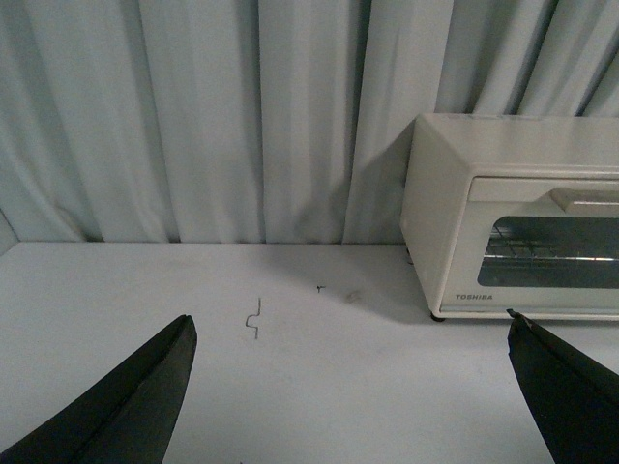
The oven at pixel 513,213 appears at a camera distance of 14.2 inches.
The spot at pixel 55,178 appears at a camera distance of 20.7 inches.
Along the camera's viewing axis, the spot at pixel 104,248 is 22.7 inches out.
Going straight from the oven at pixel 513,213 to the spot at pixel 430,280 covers 4.6 inches.
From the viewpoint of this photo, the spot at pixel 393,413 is 14.3 inches away.
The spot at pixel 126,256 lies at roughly 22.1 inches from the camera.
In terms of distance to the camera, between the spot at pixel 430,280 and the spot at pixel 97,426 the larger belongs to the spot at pixel 430,280.
